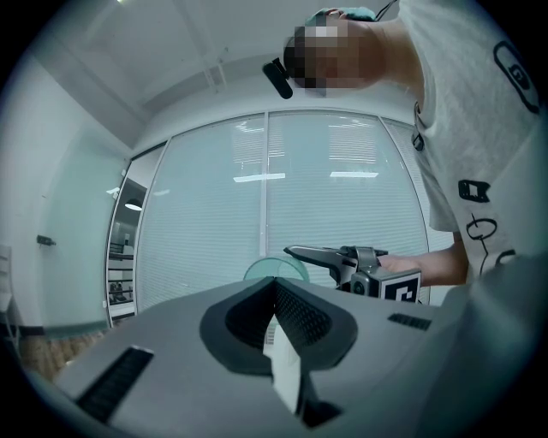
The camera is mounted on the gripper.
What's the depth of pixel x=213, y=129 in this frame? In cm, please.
about 100.4 cm
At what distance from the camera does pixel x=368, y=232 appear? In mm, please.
about 632 mm
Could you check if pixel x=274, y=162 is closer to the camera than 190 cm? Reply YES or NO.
YES
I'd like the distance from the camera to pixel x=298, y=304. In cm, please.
about 7.5 cm
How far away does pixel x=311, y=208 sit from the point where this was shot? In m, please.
about 0.707 m
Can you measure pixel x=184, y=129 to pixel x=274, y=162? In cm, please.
about 112.3 cm
